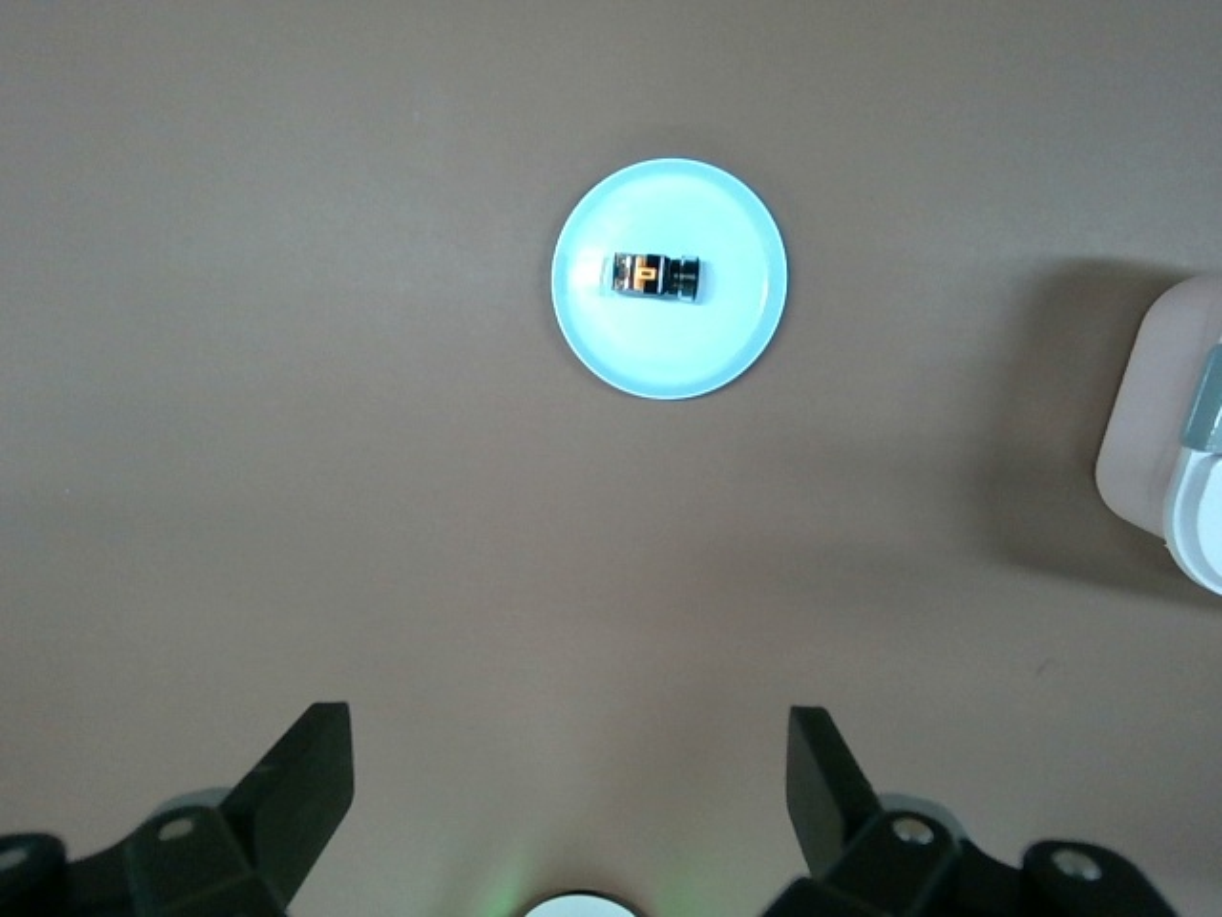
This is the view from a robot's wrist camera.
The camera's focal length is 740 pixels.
1. Depth estimate for the blue plate, please.
Approximately 604 mm
2. What's the actual width across the blue plate?
Approximately 185 mm
